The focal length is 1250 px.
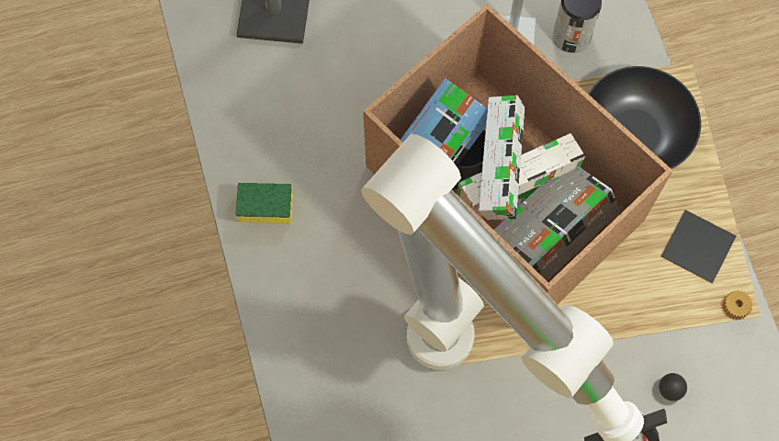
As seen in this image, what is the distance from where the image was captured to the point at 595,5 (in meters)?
2.02

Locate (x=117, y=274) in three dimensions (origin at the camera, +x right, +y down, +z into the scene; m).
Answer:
(-0.590, 0.116, 2.711)

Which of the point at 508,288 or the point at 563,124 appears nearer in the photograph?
the point at 508,288

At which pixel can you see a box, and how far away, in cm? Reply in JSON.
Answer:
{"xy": [450, 121], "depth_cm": 187.7}

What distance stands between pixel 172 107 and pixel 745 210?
1.30 metres

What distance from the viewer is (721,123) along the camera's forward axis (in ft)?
9.28

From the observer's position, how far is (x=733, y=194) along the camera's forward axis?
2.77 meters

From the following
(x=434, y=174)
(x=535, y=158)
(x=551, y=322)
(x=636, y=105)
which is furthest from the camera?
(x=636, y=105)

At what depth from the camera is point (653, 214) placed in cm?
202.6

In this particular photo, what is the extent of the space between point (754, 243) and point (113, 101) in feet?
4.81

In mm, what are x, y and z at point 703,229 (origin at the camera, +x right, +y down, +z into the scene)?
(505, 14, 2014)

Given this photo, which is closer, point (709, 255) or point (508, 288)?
point (508, 288)

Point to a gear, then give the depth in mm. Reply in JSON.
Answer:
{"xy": [739, 299], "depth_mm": 1959}

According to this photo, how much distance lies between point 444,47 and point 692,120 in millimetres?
452

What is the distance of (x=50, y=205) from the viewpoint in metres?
2.76

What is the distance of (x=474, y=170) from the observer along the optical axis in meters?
1.96

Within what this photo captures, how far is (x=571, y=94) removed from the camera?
6.174 feet

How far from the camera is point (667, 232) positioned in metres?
2.02

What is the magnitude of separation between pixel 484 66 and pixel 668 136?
0.32 metres
